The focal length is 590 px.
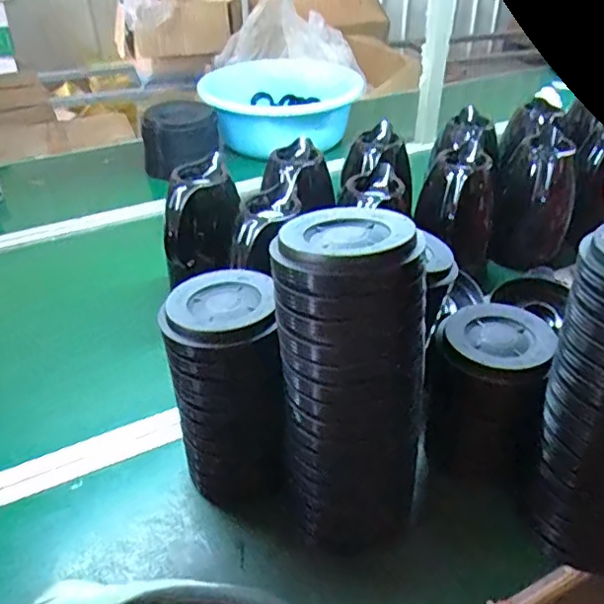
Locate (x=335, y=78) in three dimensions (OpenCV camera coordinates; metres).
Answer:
(0.085, -0.576, 1.522)

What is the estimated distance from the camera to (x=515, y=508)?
0.58 meters

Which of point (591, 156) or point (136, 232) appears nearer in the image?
point (591, 156)

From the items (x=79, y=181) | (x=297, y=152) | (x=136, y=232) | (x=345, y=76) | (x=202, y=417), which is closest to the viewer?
(x=202, y=417)

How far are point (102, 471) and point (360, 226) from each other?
41.4 cm

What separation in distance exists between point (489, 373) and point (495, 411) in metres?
0.04

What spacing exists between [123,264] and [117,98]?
6.154 ft

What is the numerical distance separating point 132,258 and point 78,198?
1.020 feet

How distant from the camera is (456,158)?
87.9 centimetres

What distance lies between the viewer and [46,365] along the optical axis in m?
0.79

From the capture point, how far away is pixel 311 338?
1.591 feet

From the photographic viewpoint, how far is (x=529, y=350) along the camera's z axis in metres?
0.59

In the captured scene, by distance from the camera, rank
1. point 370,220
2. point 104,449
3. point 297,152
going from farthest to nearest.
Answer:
point 297,152, point 104,449, point 370,220

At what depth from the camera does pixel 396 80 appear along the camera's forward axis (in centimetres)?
184.6

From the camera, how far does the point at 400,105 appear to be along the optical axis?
141.1 centimetres

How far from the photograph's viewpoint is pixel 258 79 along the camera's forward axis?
4.933ft

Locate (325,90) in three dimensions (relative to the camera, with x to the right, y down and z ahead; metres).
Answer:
(0.060, -0.548, 1.527)

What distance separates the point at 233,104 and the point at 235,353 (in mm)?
1101

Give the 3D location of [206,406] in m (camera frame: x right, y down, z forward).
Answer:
(-0.093, 0.102, 0.576)

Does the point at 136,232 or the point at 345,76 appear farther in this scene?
the point at 345,76

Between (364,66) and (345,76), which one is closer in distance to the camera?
(345,76)

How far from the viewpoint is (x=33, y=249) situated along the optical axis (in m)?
1.04

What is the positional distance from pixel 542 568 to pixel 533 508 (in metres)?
0.06
